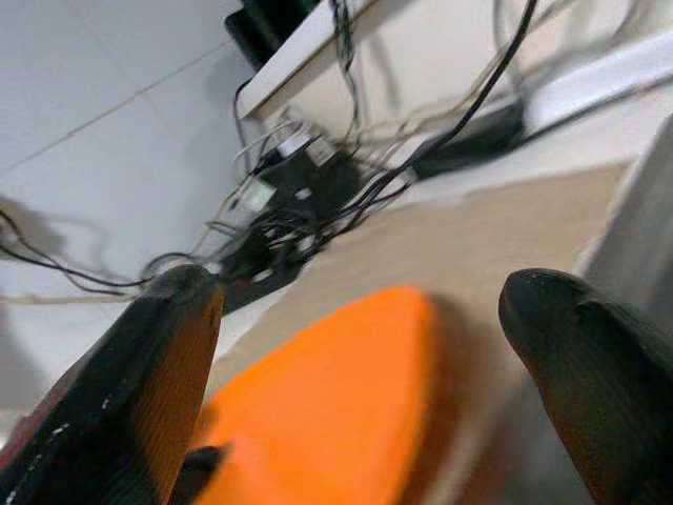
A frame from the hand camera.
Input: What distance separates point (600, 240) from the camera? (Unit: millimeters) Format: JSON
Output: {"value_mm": 235}
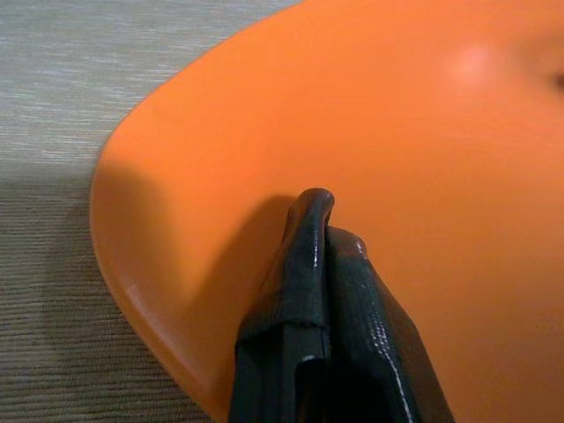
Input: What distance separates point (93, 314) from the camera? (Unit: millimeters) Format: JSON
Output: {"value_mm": 84}
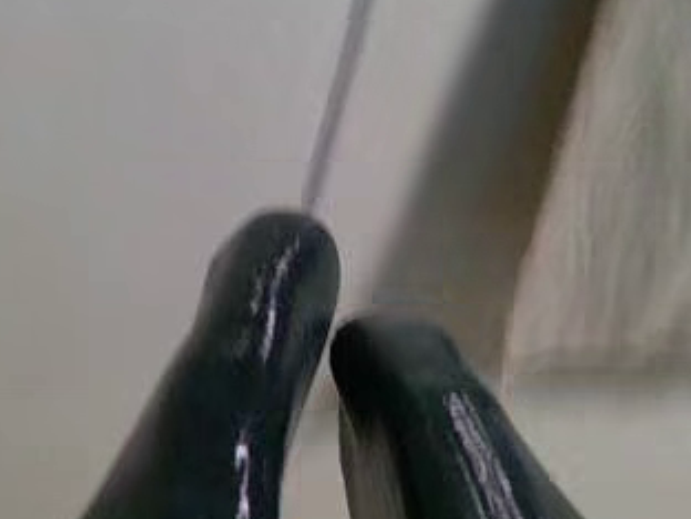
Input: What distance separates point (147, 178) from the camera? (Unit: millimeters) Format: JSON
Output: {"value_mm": 379}
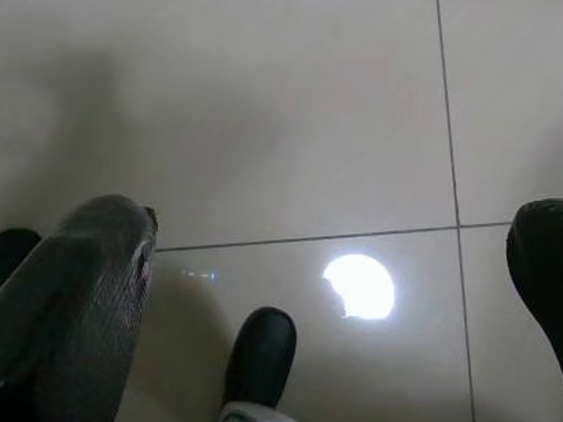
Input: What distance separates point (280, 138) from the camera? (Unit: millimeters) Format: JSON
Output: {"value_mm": 658}
